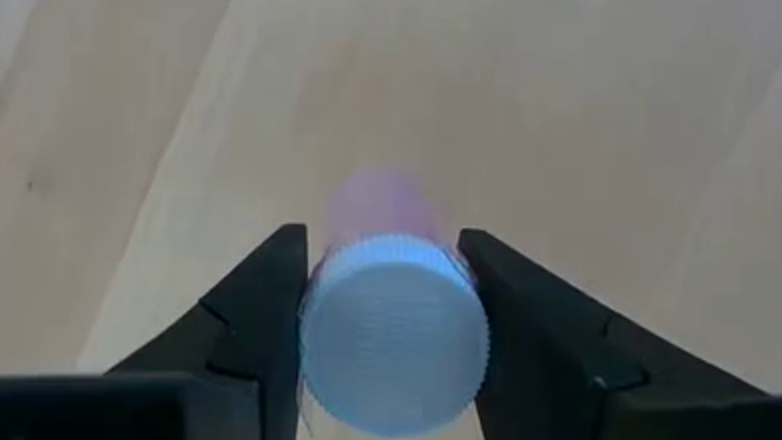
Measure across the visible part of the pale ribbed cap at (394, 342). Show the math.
True size ≈ 2.6 cm
Opposite edges: (394, 235), (394, 435)
Apparent size = 435 − 235 = 200 px
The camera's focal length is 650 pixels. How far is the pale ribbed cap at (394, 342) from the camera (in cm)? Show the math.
Distance = focal length × true size ÷ apparent size = 650 × 2.6 ÷ 200 = 8.4 cm
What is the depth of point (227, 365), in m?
0.062
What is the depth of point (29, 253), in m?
0.184
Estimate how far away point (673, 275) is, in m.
0.181
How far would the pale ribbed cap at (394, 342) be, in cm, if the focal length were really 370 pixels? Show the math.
Distance = focal length × true size ÷ apparent size = 370 × 2.6 ÷ 200 = 4.8 cm
